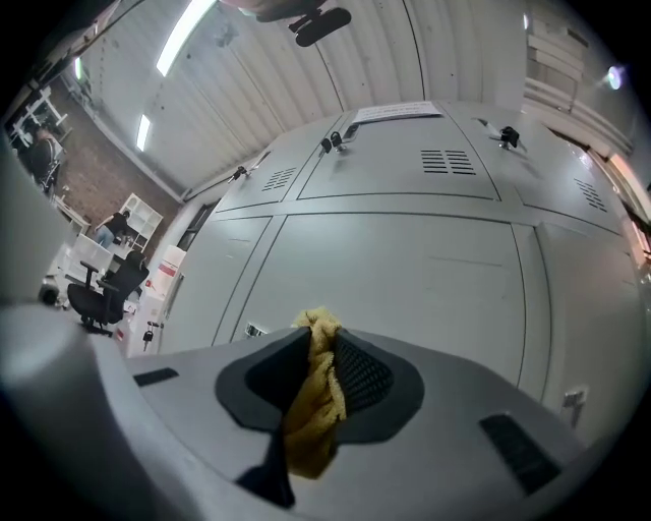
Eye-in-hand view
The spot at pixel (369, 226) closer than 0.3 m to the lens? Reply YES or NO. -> YES
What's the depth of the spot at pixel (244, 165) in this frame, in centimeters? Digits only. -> 182.2
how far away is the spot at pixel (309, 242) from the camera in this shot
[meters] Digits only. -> 0.172
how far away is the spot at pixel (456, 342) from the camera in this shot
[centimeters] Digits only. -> 7.8
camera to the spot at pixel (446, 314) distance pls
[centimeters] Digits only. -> 9.0
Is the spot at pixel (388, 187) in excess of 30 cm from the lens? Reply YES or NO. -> NO
